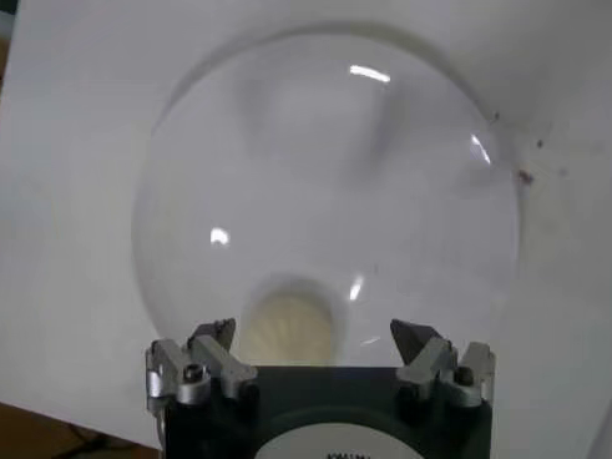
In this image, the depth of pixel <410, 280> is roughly 0.36 metres.
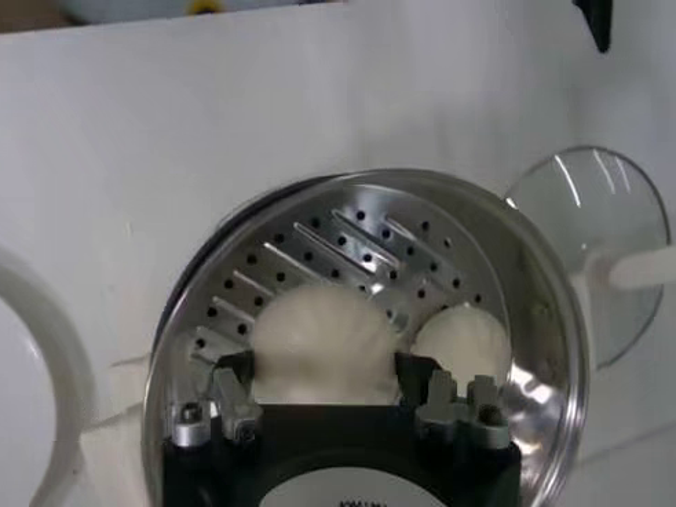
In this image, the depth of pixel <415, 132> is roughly 0.51 metres.
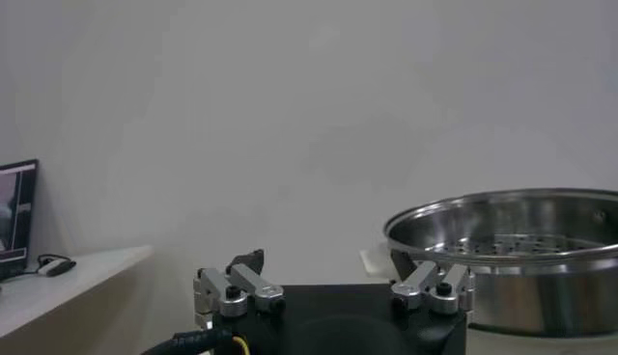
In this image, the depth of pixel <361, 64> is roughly 0.63 metres.
